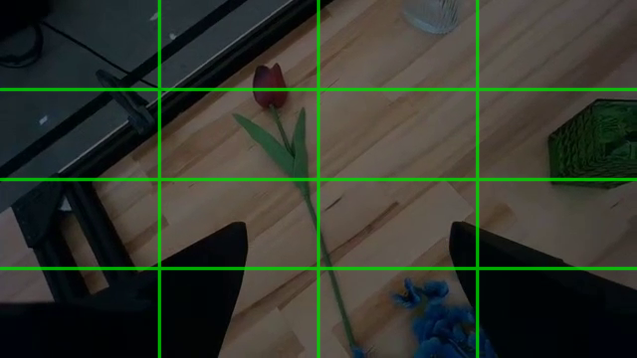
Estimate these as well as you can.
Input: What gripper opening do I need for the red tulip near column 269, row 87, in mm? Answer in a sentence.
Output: The red tulip near column 269, row 87 is roughly 34 mm across.
